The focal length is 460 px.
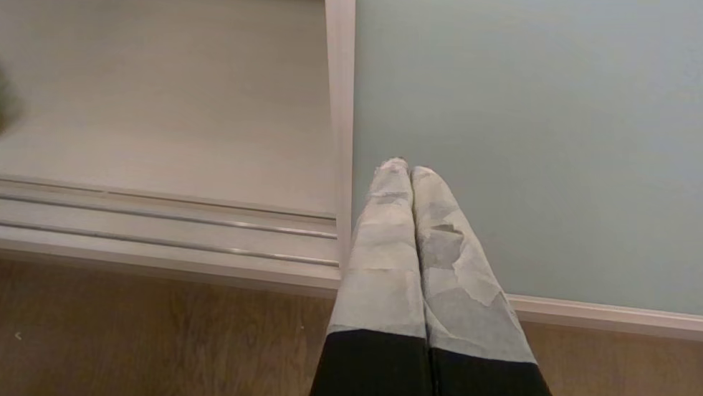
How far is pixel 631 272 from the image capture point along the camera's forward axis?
51.3 centimetres

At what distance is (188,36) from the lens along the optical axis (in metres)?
0.831

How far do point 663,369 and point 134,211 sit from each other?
0.834 metres

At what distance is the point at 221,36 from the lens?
0.834 metres

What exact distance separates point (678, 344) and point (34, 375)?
3.157ft

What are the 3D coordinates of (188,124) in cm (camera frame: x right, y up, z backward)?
(-26.3, 11.8, -75.3)

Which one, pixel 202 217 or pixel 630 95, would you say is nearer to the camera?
pixel 630 95

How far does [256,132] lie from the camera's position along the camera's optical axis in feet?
2.463

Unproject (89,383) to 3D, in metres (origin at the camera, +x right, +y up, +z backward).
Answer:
(-0.370, -0.262, -0.656)

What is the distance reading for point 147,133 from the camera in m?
0.745

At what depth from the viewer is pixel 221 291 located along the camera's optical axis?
0.716 metres

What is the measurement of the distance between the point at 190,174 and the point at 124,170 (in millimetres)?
103

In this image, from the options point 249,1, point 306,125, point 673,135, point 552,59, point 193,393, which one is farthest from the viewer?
point 249,1

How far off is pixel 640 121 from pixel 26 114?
0.850 metres

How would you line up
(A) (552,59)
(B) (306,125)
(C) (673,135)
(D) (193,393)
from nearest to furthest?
1. (A) (552,59)
2. (C) (673,135)
3. (D) (193,393)
4. (B) (306,125)

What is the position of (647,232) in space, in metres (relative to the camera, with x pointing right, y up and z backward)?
(0.281, -0.032, -0.428)

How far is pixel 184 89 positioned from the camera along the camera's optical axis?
782mm

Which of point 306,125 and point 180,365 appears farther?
point 306,125

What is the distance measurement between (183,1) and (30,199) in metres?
0.435

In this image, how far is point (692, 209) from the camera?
15.24 inches

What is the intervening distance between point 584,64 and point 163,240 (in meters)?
0.599

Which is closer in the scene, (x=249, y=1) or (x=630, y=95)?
(x=630, y=95)

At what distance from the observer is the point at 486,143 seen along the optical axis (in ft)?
1.090
